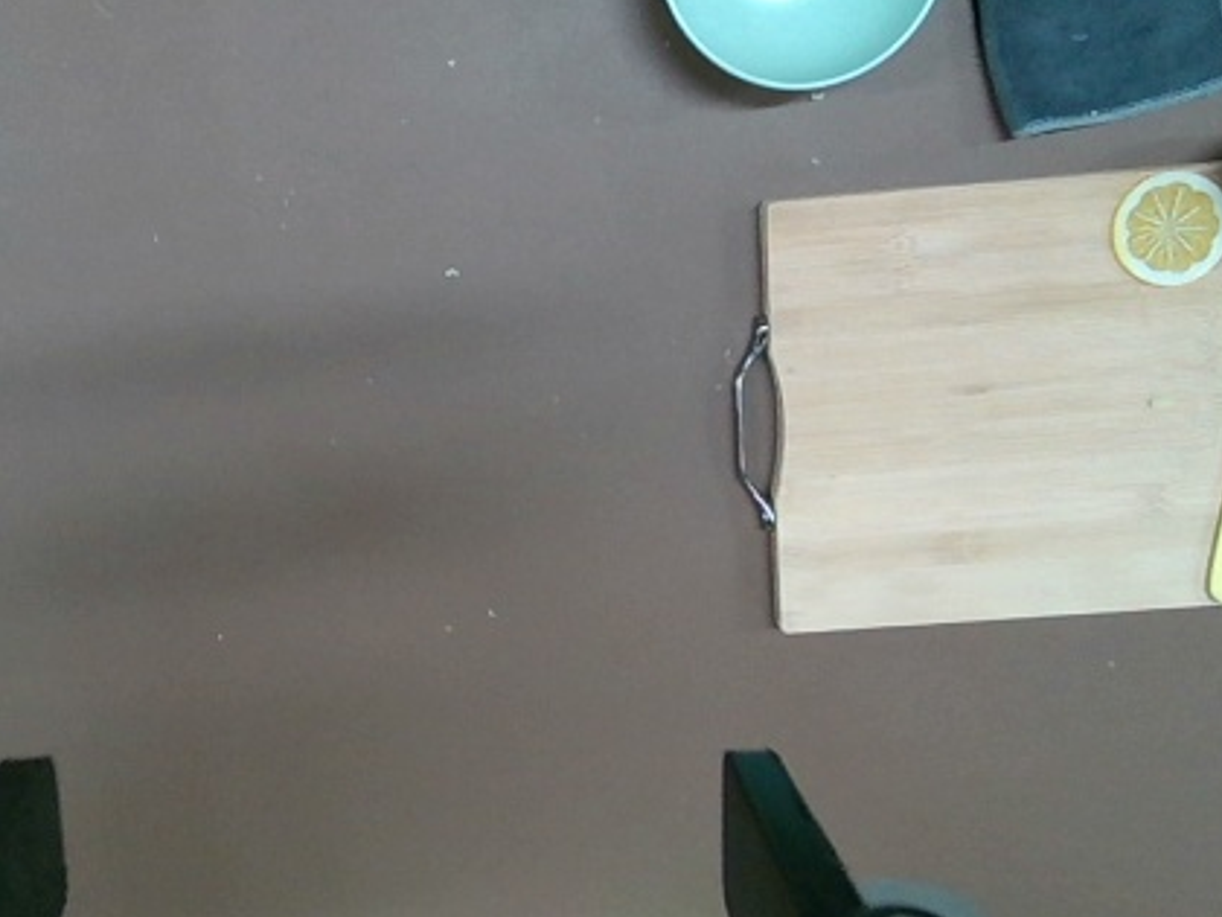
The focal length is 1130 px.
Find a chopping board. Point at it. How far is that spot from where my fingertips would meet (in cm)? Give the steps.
Where the fingertips would meet: pixel (394, 772), depth ≈ 16.4 cm
Chopping board: pixel (1008, 414), depth ≈ 59.2 cm
Forward = object depth − fingertip depth = 59.2 − 16.4 = 42.8 cm
Right of the fingertips ≈ 29.5 cm
Down from the fingertips ≈ -3.2 cm
Straight-line distance = √(forward² + right² + down²) = √(42.8² + 29.5² + (-3.2)²) = 52.1 cm
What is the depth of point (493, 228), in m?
0.592
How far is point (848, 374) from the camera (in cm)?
59.1
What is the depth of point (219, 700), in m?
0.650
